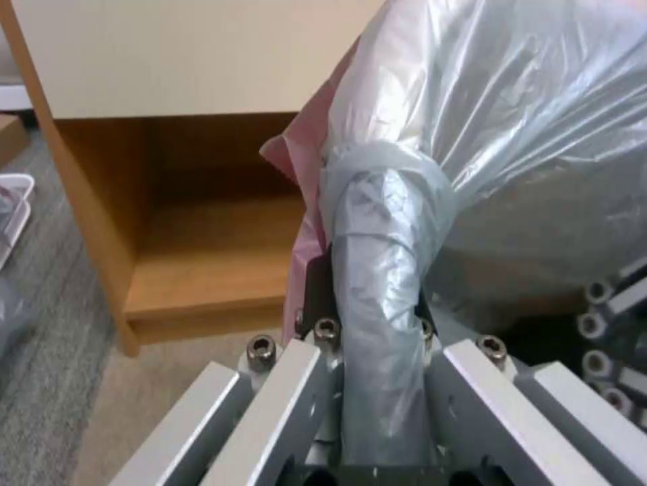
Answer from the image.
The surface at (199, 37) and the surface at (106, 343): which of them is farther from the lens? Format: JSON
Answer:
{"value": "surface at (106, 343)"}
The surface at (124, 273) closer than the surface at (156, 149)? Format: JSON
Answer:
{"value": true}
What's the camera's distance to the surface at (249, 156) in centimetres? Format: JSON
Answer:
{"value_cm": 70.3}
Which is nearer to the camera, would you say: the surface at (233, 184) or the surface at (70, 464)? Format: JSON
Answer:
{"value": "surface at (70, 464)"}
distance from the surface at (70, 464) to the surface at (199, 37) in centimetres? Format: JSON
Answer:
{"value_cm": 40.8}
Checking: how far is the surface at (249, 156) from the surface at (124, 273) in centimetres? Format: JSON
Answer:
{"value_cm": 31.6}
